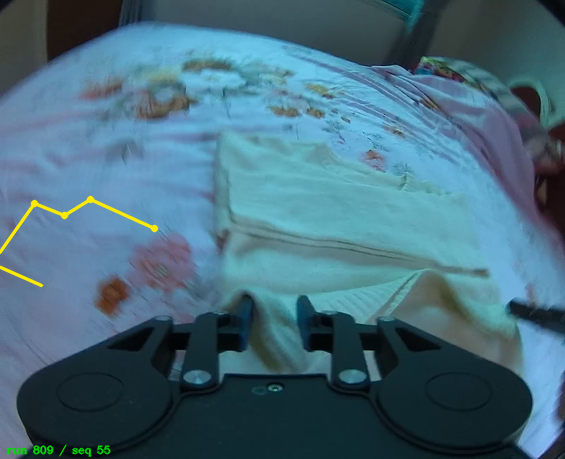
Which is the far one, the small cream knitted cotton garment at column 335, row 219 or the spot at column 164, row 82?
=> spot at column 164, row 82
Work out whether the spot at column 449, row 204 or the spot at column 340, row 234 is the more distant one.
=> spot at column 449, row 204
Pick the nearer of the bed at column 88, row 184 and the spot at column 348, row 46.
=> bed at column 88, row 184
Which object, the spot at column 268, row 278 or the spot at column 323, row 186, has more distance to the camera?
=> spot at column 323, row 186
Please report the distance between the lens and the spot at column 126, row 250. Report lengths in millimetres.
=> 197
